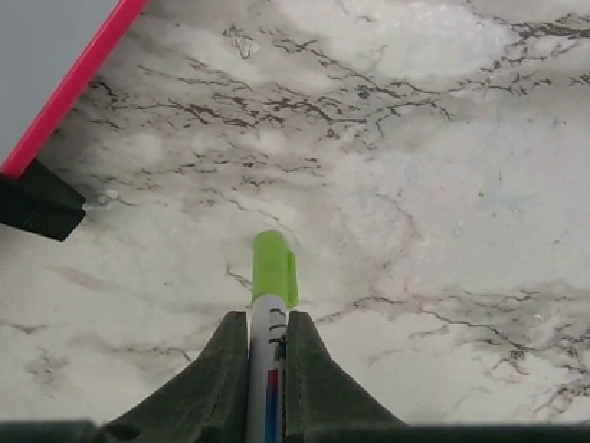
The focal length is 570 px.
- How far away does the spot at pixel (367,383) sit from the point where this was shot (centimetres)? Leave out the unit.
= 23
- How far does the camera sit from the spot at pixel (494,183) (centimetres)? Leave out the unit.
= 20
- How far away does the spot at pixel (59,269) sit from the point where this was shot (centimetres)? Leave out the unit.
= 20
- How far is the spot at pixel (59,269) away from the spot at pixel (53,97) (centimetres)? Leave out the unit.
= 7
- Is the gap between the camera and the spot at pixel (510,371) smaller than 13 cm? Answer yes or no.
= No
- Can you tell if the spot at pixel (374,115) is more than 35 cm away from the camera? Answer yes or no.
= No
